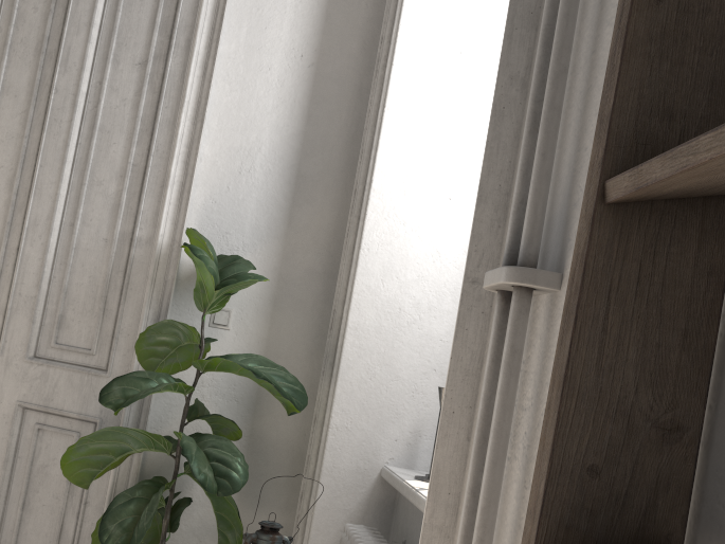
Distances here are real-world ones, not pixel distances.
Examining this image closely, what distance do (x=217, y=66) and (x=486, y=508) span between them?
9.29 ft

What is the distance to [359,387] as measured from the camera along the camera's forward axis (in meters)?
3.15

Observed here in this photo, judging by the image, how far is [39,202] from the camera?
3.64 meters

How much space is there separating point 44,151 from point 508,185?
2.80 metres

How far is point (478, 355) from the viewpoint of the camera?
128cm

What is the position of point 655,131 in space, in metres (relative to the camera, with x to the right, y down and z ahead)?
(0.20, -0.09, 0.64)

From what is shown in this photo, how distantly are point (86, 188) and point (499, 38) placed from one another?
165cm

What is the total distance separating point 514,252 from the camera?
1.10 metres

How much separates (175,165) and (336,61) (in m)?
0.73

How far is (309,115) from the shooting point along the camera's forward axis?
141 inches

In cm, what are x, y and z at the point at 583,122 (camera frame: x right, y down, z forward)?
(24, -16, 105)

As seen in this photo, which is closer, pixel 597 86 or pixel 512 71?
pixel 597 86

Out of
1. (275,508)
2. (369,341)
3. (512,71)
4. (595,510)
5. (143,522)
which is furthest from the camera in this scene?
(275,508)

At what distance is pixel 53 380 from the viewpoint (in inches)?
138

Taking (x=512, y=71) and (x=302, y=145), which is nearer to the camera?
(x=512, y=71)

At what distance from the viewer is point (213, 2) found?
3569 mm

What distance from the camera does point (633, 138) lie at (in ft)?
2.11

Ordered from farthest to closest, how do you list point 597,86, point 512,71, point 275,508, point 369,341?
point 275,508
point 369,341
point 512,71
point 597,86

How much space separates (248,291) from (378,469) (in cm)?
84

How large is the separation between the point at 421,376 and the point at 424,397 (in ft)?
0.24

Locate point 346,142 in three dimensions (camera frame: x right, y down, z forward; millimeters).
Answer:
(-61, -493, 3591)

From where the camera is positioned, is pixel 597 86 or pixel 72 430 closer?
pixel 597 86

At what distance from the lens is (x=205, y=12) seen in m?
3.56
